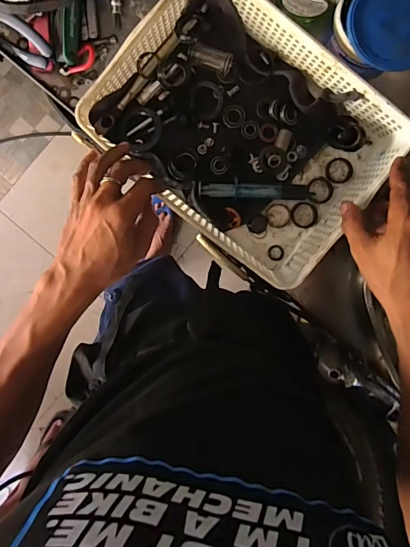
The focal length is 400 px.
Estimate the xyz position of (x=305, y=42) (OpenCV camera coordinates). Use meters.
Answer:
(0.117, -0.274, 0.429)

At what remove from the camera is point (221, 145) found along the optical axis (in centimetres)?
51.2

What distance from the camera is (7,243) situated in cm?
141.2

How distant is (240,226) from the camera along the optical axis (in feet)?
1.754

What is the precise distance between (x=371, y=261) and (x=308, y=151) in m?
0.183

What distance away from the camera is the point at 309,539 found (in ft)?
0.811

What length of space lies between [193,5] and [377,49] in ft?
0.754

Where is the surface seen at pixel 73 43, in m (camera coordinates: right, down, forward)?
(-0.168, -0.298, 0.462)

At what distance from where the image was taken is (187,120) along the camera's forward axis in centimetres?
49.3

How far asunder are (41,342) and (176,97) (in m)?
0.327

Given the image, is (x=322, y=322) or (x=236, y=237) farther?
(x=322, y=322)

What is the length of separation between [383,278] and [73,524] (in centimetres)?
31.4

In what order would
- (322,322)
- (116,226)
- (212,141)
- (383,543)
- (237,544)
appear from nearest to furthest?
(237,544) → (383,543) → (116,226) → (212,141) → (322,322)

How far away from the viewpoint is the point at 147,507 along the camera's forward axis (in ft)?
0.813

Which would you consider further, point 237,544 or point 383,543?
point 383,543

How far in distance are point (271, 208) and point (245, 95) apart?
0.502 feet

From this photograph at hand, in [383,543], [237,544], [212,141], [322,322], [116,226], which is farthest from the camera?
[322,322]

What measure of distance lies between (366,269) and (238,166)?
0.213 m

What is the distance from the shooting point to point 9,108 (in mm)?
1277

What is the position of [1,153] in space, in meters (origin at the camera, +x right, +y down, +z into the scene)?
(-0.697, -0.426, 1.305)

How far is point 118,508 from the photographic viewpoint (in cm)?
24.5

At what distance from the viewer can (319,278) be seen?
593mm

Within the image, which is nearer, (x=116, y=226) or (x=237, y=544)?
(x=237, y=544)
